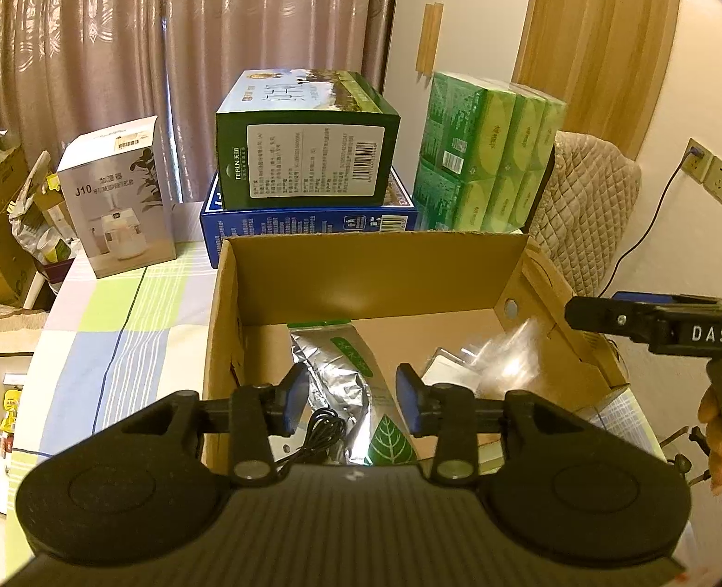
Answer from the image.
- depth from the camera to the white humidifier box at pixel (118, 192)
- 0.333m.
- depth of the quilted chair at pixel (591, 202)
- 0.673m.
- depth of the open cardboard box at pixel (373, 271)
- 0.356m.
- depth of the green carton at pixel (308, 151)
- 0.353m.
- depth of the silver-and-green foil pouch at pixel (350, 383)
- 0.307m.
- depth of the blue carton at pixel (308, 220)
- 0.416m.
